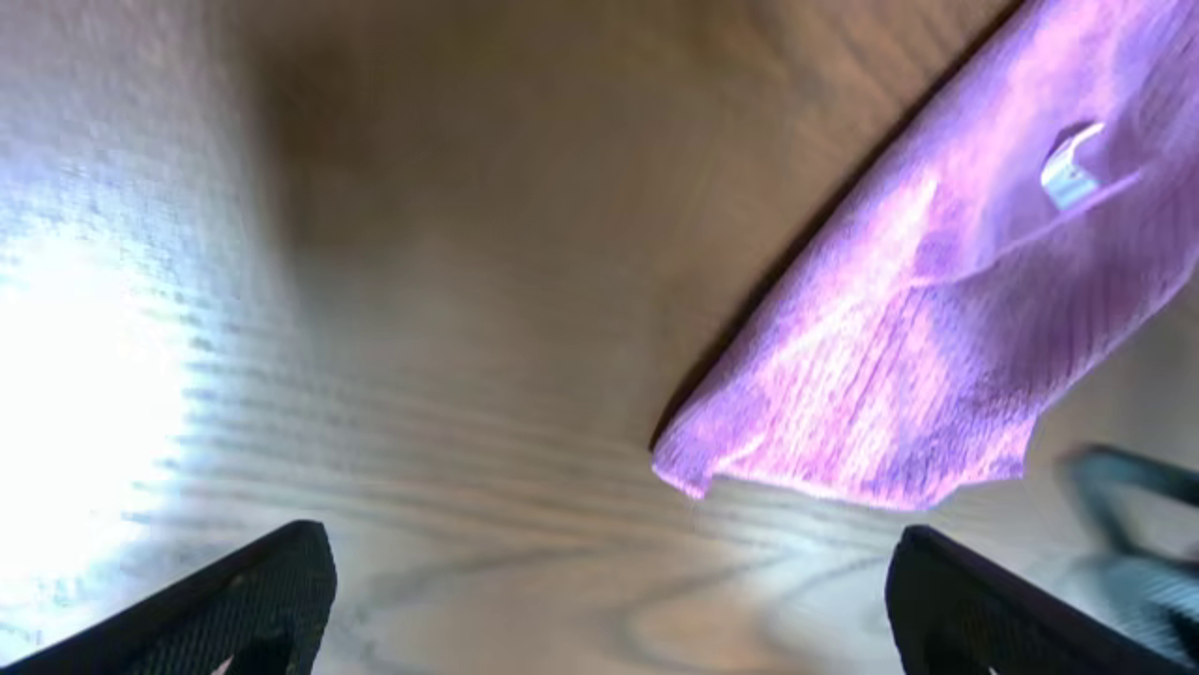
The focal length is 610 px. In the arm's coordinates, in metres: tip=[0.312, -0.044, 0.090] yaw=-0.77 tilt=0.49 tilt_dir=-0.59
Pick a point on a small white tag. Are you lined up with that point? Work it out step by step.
Small white tag: at (1068, 184)
Going straight down, the gripper lands at: (442, 340)
Gap right in the image: about 0.293 m
Gap up in the image: about 0.032 m
Image right, in the arm's axes = (cos(yaw), sin(yaw)) = (cos(-0.77), sin(-0.77)) = (0.718, -0.696)
Image up, in the arm's axes = (-sin(yaw), cos(yaw)) = (0.696, 0.718)
Move = gap right * image right + gap up * image up = 0.293 * (0.718, -0.696) + 0.032 * (0.696, 0.718) = (0.233, -0.181) m
Target = tip + move = (0.312, -0.044) + (0.233, -0.181) = (0.545, -0.225) m
Length of the move = sqrt(0.233^2 + (-0.181)^2) = 0.295 m
Lined up (within 0.02 m)? 0.295 >= 0.02, so no
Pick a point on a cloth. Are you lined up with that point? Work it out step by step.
Cloth: at (1005, 246)
Going straight down, the gripper lands at: (442, 340)
Gap right in the image: about 0.257 m
Gap up in the image: about 0.005 m
Image right, in the arm's axes = (cos(yaw), sin(yaw)) = (cos(-0.77), sin(-0.77)) = (0.718, -0.696)
Image up, in the arm's axes = (-sin(yaw), cos(yaw)) = (0.696, 0.718)
Move = gap right * image right + gap up * image up = 0.257 * (0.718, -0.696) + 0.005 * (0.696, 0.718) = (0.188, -0.175) m
Target = tip + move = (0.312, -0.044) + (0.188, -0.175) = (0.500, -0.219) m
Length of the move = sqrt(0.188^2 + (-0.175)^2) = 0.257 m
Lined up (within 0.02 m)? 0.257 >= 0.02, so no
